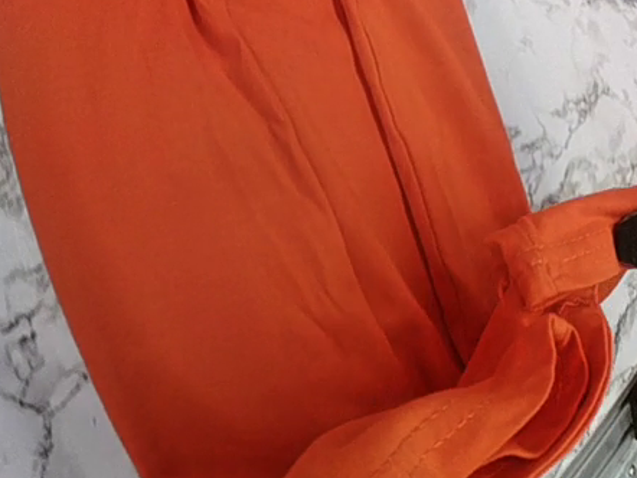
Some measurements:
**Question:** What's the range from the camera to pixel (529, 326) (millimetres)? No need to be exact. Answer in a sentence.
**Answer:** From the lens, pixel (529, 326) is about 143 mm away.

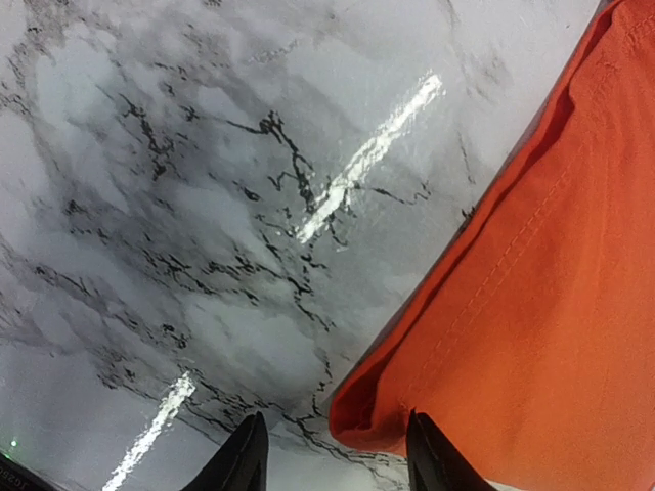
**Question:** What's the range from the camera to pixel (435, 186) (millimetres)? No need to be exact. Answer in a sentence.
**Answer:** From the lens, pixel (435, 186) is about 88 mm away.

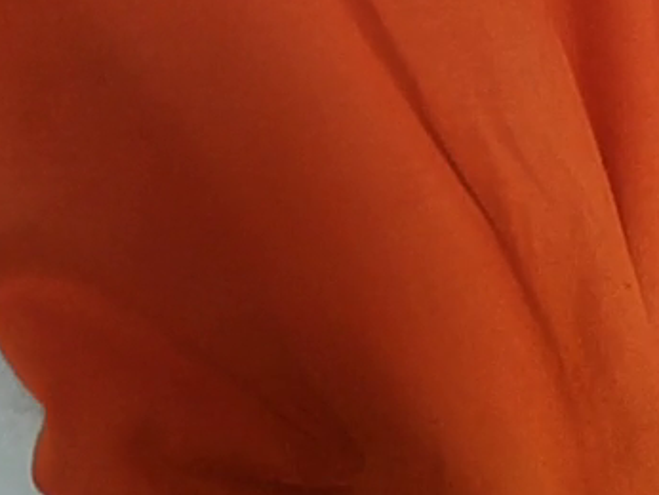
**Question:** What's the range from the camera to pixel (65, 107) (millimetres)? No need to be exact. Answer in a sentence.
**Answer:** From the lens, pixel (65, 107) is about 95 mm away.

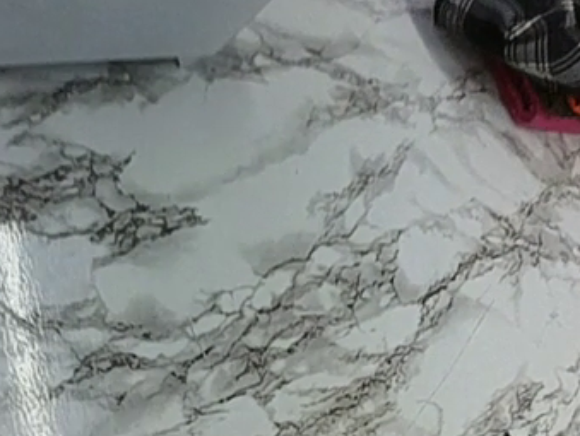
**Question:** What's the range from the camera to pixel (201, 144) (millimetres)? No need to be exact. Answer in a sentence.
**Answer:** From the lens, pixel (201, 144) is about 349 mm away.

